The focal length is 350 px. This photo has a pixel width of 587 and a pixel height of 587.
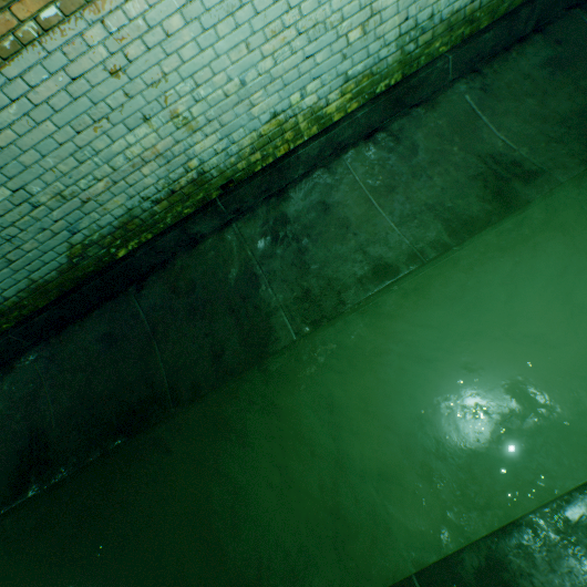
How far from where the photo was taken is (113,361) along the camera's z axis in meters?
3.50

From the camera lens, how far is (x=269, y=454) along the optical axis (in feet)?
9.11

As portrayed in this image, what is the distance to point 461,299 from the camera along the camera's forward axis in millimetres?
2832

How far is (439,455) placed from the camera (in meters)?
2.40

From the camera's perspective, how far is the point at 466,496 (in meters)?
2.25

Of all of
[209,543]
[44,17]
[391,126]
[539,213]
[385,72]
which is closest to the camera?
[44,17]

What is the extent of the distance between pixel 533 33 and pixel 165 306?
4368 millimetres

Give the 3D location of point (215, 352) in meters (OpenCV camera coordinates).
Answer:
(-0.72, 0.53, 3.23)

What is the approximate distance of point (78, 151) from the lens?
2614mm

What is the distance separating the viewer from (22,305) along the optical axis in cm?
342

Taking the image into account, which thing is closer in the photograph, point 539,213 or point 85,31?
point 85,31

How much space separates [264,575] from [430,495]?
3.97 ft

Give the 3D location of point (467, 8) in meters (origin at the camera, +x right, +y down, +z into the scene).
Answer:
(1.52, -2.49, 3.03)

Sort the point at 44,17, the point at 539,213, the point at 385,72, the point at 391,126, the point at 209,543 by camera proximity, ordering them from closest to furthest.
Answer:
the point at 44,17 → the point at 209,543 → the point at 539,213 → the point at 385,72 → the point at 391,126

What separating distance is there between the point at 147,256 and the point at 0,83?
169 cm

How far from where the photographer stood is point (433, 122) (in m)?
3.33

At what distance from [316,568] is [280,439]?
0.81 m

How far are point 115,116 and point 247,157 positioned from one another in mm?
1128

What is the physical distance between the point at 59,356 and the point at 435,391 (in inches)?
140

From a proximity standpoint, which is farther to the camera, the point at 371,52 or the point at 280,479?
the point at 371,52

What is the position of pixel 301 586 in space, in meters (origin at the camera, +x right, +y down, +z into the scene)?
(0.05, 1.84, 2.33)

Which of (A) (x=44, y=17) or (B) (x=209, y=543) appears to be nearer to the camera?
(A) (x=44, y=17)

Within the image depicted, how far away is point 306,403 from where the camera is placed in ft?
9.41
